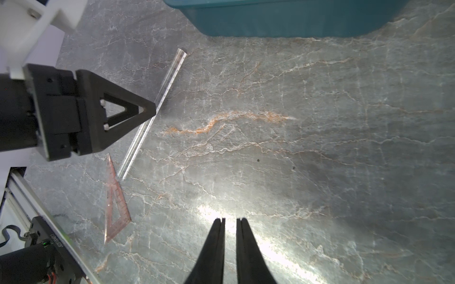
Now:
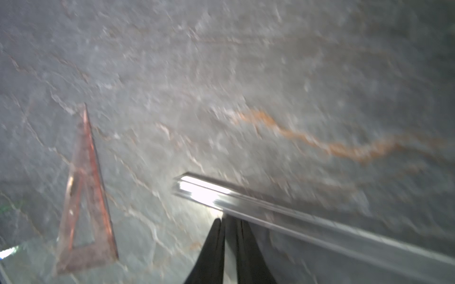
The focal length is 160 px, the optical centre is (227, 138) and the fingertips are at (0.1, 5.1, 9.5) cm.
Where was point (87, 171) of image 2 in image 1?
[113, 183]
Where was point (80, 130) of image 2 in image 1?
[108, 165]
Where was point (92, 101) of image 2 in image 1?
[111, 150]
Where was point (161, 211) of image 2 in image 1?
[144, 187]
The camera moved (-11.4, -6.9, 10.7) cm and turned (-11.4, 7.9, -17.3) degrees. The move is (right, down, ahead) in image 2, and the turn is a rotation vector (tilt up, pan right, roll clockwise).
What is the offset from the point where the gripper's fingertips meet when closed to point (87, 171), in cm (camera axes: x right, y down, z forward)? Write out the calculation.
Match in image 1: (113, 183)
Lens distortion: small
With the camera's turn undone = (113, 183) rotated by (11.4, -7.9, 17.3) degrees = (74, 111)
Disparity in y = 111 - 171 = -60 px
Pixels from centre = 111 - 138 = -27 px
Depth = (focal length × move down - pixels from centre × move ahead) / disparity = (160 × (-6.9) - (-27) × 10.7) / (-60) = (-1104 - (-288.9)) / (-60) = -815.1 / (-60) = 13.6 cm
Right of the camera ≈ -12.0 cm
Down from the camera ≈ 2.6 cm
Offset = (right, down, depth) - fingertips = (-12.0, 2.6, 13.6) - (0.1, 5.1, 9.5) = (-12.1, -2.5, 4.1) cm
Between the fingers? no
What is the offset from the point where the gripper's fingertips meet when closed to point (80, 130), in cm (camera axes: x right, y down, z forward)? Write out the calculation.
Match in image 1: (108, 165)
Lens distortion: small, but non-square pixels can throw off triangulation
Depth by eye ≈ 13.1 cm
Right of the camera = (x - centre x) × depth / focal length = (80 - 227) × 13.1 / 160 = -12.0 cm
Down from the camera = (y - centre y) × depth / focal length = (130 - 138) × 13.1 / 160 = -0.7 cm
Offset = (right, down, depth) - fingertips = (-12.0, -0.7, 13.1) - (0.1, 5.1, 9.5) = (-12.1, -5.8, 3.6) cm
Between the fingers? no
